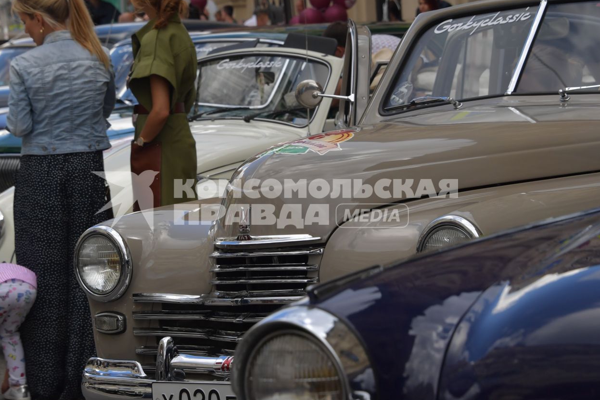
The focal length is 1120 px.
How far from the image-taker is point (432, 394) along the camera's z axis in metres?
1.71

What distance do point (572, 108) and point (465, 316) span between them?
232 centimetres

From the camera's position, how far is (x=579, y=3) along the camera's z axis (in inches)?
167

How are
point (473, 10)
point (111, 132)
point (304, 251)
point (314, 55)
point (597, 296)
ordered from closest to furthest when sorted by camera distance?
point (597, 296) → point (304, 251) → point (473, 10) → point (314, 55) → point (111, 132)

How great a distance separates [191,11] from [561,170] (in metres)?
13.3

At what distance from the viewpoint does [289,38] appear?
6471mm

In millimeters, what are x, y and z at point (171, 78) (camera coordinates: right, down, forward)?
(-589, -558, 5129)

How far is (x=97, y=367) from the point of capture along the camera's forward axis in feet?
12.4

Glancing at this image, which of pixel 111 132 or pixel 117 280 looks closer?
pixel 117 280

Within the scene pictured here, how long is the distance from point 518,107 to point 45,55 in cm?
229

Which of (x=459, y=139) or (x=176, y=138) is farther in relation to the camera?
(x=176, y=138)

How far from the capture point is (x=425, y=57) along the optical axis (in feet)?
15.3

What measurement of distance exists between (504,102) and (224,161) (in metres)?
2.07

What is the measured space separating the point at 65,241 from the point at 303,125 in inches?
60.0

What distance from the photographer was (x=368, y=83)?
15.8 feet

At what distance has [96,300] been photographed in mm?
3899

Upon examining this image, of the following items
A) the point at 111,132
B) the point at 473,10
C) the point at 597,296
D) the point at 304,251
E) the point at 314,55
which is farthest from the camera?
the point at 111,132

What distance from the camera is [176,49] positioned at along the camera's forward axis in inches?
204

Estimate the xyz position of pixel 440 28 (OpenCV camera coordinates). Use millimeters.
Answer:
(585, -718, 4705)

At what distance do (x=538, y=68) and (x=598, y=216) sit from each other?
2.06 meters

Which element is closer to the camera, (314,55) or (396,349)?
(396,349)

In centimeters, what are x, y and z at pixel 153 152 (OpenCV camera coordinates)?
(-69, -22, 527)

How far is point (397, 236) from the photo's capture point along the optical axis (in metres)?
3.21
